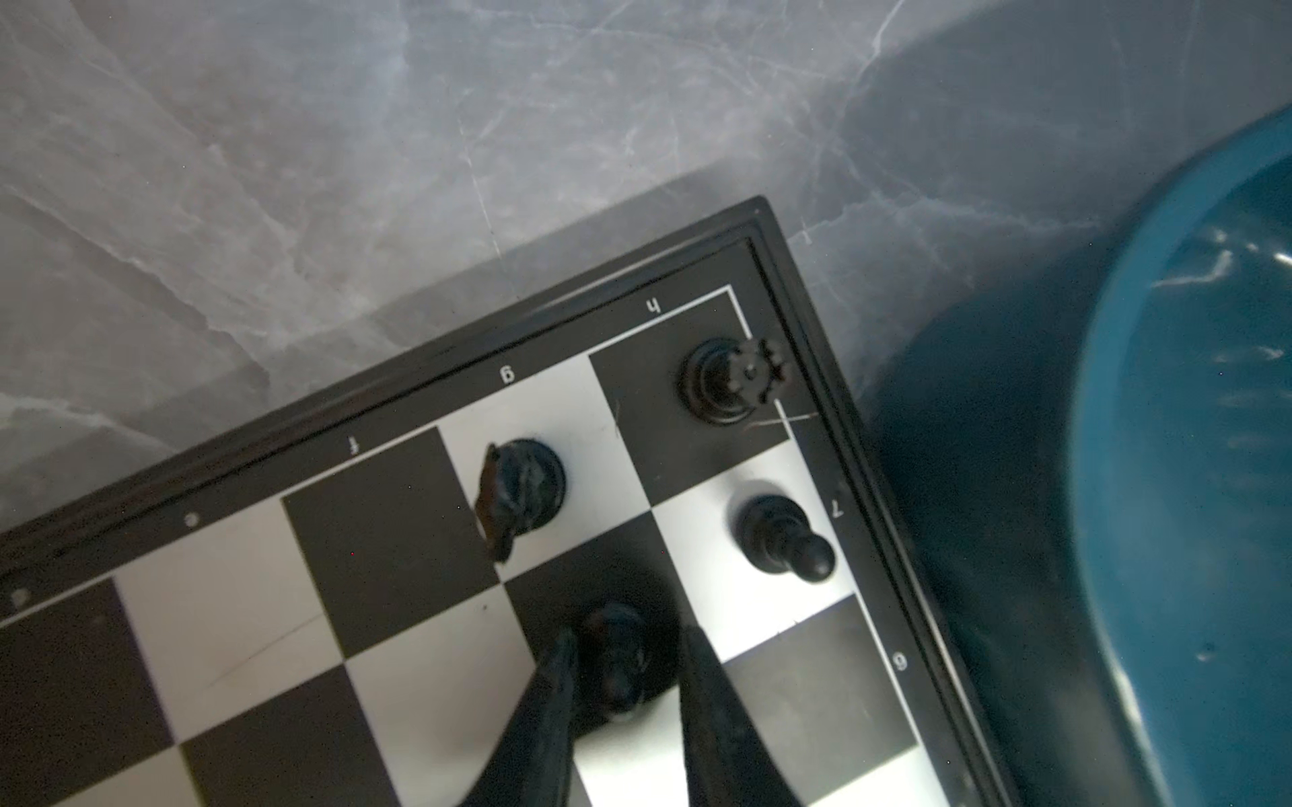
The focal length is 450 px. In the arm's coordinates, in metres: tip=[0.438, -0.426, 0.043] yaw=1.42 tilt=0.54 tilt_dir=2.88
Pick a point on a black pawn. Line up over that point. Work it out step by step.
Black pawn: pixel (620, 656)
Going straight down, the gripper lands at: (627, 657)
Gap right in the image ≈ -0.002 m
Gap up in the image ≈ 0.005 m
Image right, in the arm's axes = (cos(yaw), sin(yaw)) = (cos(1.42), sin(1.42)) = (0.150, 0.989)
Image up, in the arm's axes = (-sin(yaw), cos(yaw)) = (-0.989, 0.150)
Move = gap right × image right + gap up × image up = -0.002 × (0.150, 0.989) + 0.005 × (-0.989, 0.150) = (-0.005, -0.001) m
Target = tip + move = (0.438, -0.426) + (-0.005, -0.001) = (0.433, -0.427) m
Length of the move = √((-0.005)² + (-0.001)²) = 0.005 m
Lined up already (within 0.02 m)? 0.005 < 0.02, so yes
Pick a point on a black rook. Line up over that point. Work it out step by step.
Black rook: pixel (731, 380)
Going straight down, the gripper lands at: (627, 657)
Gap right in the image ≈ 0.016 m
Gap up in the image ≈ 0.051 m
Image right, in the arm's axes = (cos(yaw), sin(yaw)) = (cos(1.42), sin(1.42)) = (0.150, 0.989)
Image up, in the arm's axes = (-sin(yaw), cos(yaw)) = (-0.989, 0.150)
Move = gap right × image right + gap up × image up = 0.016 × (0.150, 0.989) + 0.051 × (-0.989, 0.150) = (-0.048, 0.023) m
Target = tip + move = (0.438, -0.426) + (-0.048, 0.023) = (0.390, -0.403) m
Length of the move = √((-0.048)² + 0.023²) = 0.053 m
Lined up already (within 0.02 m)? 0.053 ≥ 0.02, so no
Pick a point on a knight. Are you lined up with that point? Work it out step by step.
Knight: pixel (520, 489)
Going straight down, the gripper lands at: (627, 657)
Gap right in the image ≈ -0.018 m
Gap up in the image ≈ 0.035 m
Image right, in the arm's axes = (cos(yaw), sin(yaw)) = (cos(1.42), sin(1.42)) = (0.150, 0.989)
Image up, in the arm's axes = (-sin(yaw), cos(yaw)) = (-0.989, 0.150)
Move = gap right × image right + gap up × image up = -0.018 × (0.150, 0.989) + 0.035 × (-0.989, 0.150) = (-0.037, -0.013) m
Target = tip + move = (0.438, -0.426) + (-0.037, -0.013) = (0.401, -0.439) m
Length of the move = √((-0.037)² + (-0.013)²) = 0.039 m
Lined up (within 0.02 m)? 0.039 ≥ 0.02, so no
